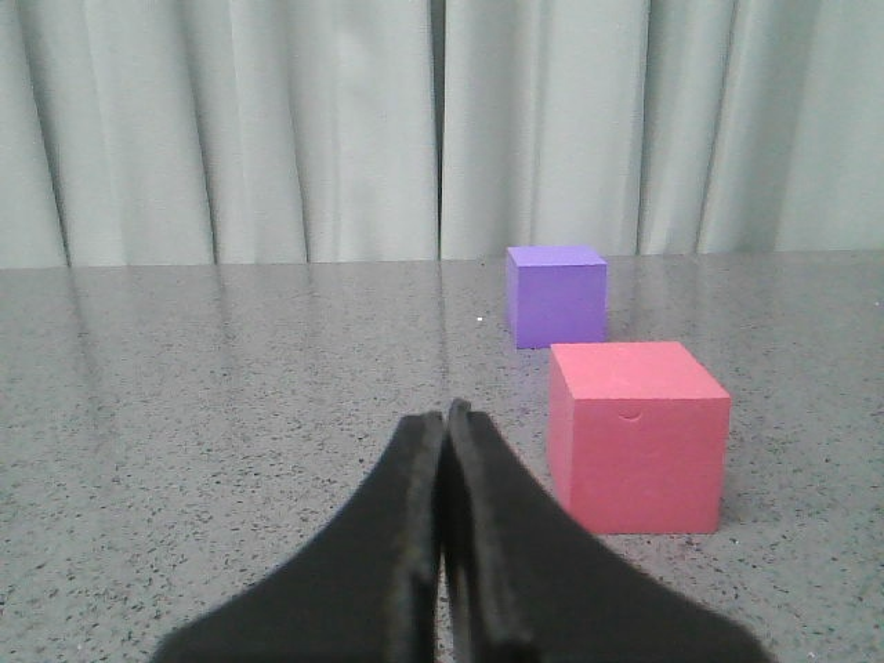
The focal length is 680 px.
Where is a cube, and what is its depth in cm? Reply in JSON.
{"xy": [640, 415], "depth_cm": 25.9}
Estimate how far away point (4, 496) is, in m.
0.31
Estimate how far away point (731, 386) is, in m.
0.41
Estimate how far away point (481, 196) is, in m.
0.72
